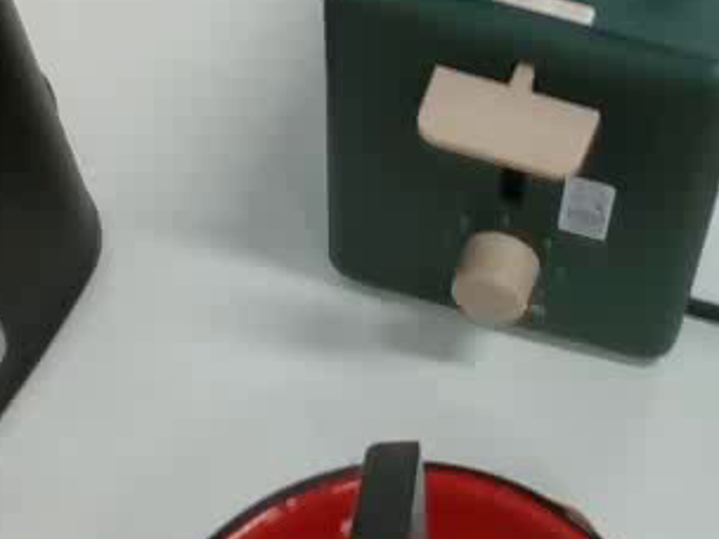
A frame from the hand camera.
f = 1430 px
**distance point (367,17) and point (611,320)
Report lengths in millimeters.**
152

**depth of point (611,320)
Report lengths in millimeters.**
505

**Depth reading at point (625,31) in millimeters?**
404

**the depth at point (367,17) in millimeters?**
421

**Point (488,192) further away than point (88,261)? Reply YES or NO.**
NO

